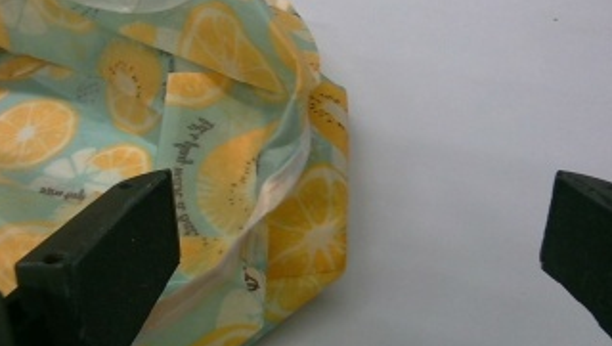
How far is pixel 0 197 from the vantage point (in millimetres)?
151

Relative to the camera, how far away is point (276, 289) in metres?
0.141

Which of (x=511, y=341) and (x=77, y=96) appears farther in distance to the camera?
(x=77, y=96)

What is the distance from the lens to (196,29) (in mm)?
164

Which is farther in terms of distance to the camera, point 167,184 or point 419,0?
point 419,0

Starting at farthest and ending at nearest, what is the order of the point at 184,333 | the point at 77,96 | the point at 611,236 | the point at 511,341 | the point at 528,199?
the point at 77,96, the point at 528,199, the point at 511,341, the point at 184,333, the point at 611,236

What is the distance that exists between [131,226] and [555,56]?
0.241 m

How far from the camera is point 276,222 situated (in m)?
0.146

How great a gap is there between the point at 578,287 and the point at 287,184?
0.253ft

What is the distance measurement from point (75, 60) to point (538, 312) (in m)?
0.244

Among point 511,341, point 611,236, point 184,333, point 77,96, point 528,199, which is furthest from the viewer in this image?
point 77,96

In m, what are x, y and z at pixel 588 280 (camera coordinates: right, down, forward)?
(0.057, 0.022, 0.082)

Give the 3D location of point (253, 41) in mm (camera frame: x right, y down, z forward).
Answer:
(-19, -49, 154)

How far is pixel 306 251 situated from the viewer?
144 millimetres

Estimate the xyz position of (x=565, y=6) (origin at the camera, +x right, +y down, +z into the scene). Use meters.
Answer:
(0.165, -0.106, 0.253)

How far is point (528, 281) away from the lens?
15.7 centimetres

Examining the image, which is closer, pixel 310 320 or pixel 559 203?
pixel 559 203

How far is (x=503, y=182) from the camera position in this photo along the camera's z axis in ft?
0.600

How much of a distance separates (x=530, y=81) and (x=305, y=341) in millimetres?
176

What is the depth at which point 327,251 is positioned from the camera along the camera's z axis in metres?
0.144

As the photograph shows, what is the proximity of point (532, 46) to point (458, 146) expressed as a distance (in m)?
0.092

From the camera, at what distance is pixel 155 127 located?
0.205 meters

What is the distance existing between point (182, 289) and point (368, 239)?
86 mm
